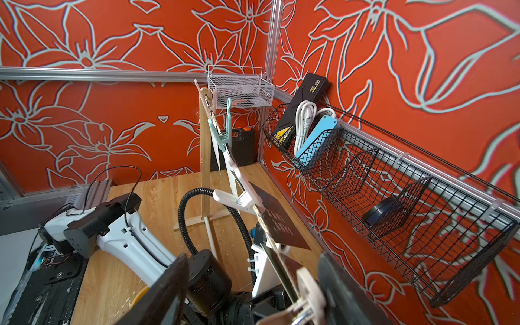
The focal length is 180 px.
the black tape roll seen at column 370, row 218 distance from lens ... 37 centimeters
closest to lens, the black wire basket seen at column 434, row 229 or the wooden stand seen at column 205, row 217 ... the black wire basket
